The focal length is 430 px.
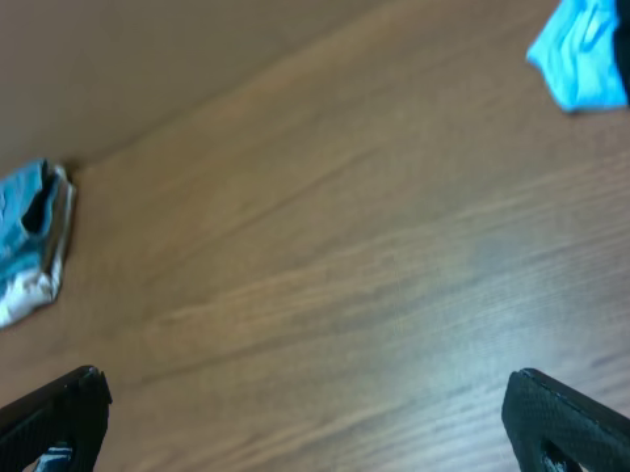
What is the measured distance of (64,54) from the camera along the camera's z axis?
2.027ft

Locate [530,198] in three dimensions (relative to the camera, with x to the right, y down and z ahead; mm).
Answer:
(202, -35, 402)

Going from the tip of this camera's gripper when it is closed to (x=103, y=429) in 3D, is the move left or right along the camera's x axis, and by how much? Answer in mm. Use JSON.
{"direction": "left", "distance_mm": 45}

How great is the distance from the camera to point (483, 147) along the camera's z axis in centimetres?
44.8

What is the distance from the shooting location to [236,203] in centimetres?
57.6

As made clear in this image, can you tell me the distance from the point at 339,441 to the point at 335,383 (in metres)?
0.05

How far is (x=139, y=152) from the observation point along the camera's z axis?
29.27 inches

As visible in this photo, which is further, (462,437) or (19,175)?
(19,175)

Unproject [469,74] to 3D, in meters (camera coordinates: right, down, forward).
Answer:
(0.180, -0.189, 0.497)

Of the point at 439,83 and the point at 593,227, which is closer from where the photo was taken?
the point at 593,227

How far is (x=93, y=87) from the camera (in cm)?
67.2

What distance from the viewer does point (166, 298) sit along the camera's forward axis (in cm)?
55.7

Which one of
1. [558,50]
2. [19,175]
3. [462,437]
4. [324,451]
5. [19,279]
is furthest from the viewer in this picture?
[19,175]

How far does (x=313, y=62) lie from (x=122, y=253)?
1.341 ft

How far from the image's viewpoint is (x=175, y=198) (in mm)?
641

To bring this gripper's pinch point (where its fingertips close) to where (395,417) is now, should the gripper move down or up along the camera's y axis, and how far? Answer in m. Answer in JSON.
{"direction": "down", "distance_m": 0.124}

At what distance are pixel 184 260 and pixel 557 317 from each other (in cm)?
43.7

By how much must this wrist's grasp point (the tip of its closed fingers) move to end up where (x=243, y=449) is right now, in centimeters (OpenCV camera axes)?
(-6.9, 17.7, 32.6)

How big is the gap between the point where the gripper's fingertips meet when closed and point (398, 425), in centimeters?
31.1

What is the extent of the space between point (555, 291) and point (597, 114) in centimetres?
18.3

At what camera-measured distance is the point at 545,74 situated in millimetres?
446

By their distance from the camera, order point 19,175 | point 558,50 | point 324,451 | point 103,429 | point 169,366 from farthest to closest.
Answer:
point 19,175, point 169,366, point 558,50, point 324,451, point 103,429

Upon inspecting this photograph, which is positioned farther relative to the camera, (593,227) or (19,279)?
(19,279)

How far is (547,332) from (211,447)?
339 mm

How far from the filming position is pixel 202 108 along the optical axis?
2.350ft

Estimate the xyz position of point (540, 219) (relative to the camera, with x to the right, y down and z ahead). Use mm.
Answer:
(205, -15, 390)

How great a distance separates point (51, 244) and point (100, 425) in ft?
2.31
